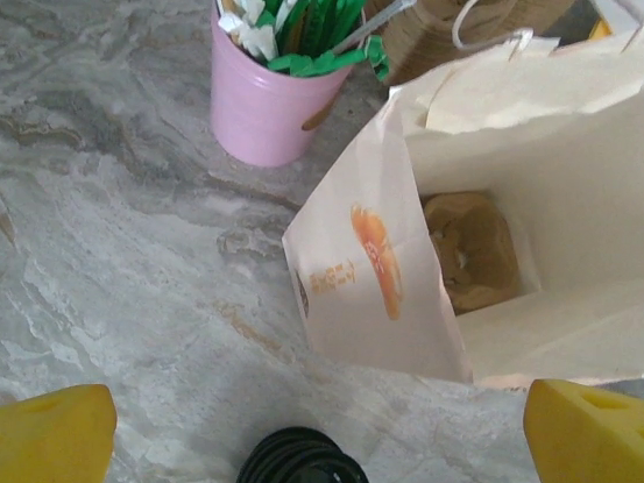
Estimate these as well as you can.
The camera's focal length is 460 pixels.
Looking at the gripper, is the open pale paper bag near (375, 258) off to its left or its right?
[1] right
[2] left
[1] right
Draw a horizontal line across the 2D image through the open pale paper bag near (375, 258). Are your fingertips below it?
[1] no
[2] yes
[2] yes
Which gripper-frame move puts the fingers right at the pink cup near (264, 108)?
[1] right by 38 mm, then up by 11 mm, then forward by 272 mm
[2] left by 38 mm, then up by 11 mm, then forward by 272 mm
[2] left by 38 mm, then up by 11 mm, then forward by 272 mm
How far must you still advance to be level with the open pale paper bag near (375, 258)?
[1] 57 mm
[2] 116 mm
[2] 116 mm
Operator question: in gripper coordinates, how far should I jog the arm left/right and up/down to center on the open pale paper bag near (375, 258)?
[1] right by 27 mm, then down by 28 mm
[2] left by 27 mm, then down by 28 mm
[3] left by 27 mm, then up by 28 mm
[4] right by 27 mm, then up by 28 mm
[1] right by 27 mm, then down by 28 mm
